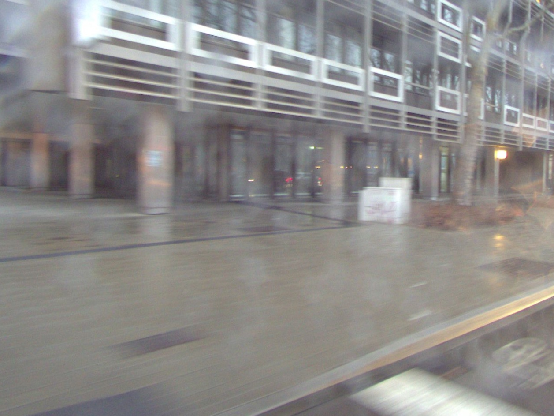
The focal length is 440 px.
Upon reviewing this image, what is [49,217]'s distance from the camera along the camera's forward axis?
12292 mm

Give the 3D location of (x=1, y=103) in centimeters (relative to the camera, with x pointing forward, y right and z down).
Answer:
(1420, -826, -307)

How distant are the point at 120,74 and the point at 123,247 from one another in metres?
4.90

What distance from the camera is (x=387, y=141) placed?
24.1 m

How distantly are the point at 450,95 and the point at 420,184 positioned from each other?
18.5 feet

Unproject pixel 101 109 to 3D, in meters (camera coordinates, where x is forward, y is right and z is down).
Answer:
(14.82, -5.63, -3.09)

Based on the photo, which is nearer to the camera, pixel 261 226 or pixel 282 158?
pixel 261 226

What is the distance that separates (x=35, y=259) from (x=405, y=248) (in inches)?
243

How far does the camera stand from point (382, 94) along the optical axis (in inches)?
671

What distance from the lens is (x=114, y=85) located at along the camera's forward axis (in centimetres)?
1085

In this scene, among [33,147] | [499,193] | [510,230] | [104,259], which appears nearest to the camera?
[104,259]

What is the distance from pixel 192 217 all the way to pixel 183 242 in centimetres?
415

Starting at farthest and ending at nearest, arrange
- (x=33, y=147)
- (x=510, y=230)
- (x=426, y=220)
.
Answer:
(x=33, y=147) > (x=426, y=220) > (x=510, y=230)

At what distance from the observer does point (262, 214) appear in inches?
534

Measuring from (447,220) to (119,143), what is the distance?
806 inches

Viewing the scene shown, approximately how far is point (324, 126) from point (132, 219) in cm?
892

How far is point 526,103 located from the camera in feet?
93.8

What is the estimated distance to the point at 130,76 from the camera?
36.5 feet

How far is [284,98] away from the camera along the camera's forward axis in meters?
15.3

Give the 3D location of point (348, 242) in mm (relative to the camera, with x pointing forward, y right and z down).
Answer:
(8638, 1428, 671)

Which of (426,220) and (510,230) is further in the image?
(426,220)

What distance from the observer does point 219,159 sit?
17.9 metres

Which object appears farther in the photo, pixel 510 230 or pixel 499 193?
pixel 499 193
